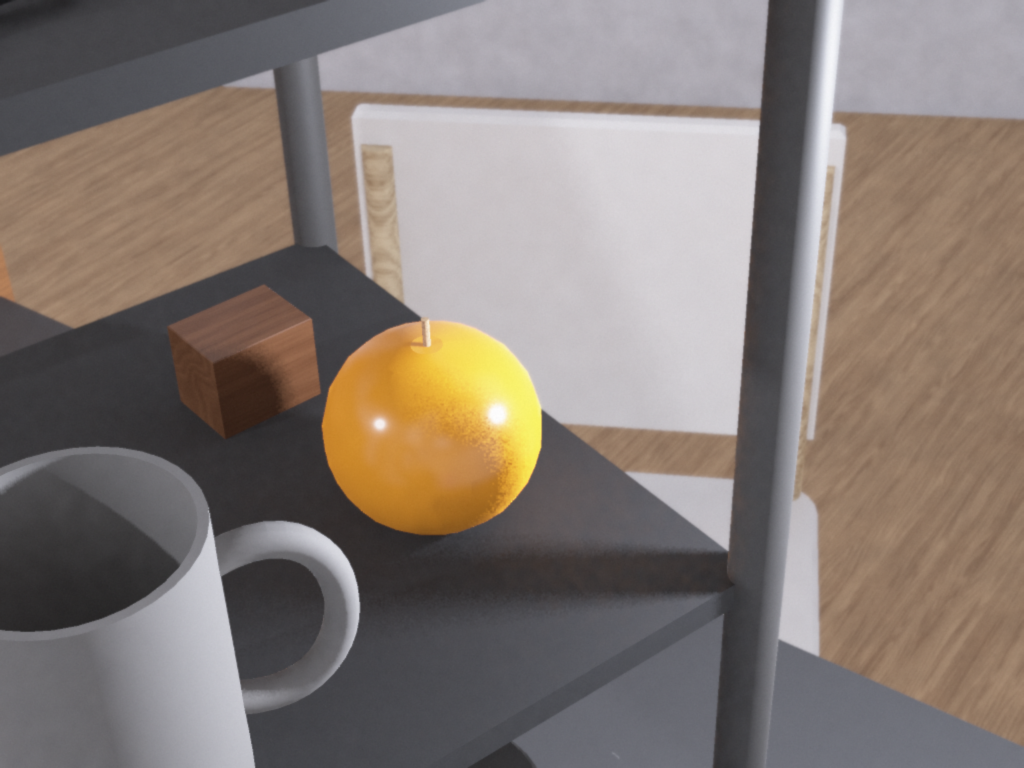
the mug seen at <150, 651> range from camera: 39.1 centimetres
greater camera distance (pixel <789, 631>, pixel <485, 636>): pixel <789, 631>
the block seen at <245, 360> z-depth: 58.1 centimetres
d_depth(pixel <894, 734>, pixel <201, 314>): 19.4 centimetres
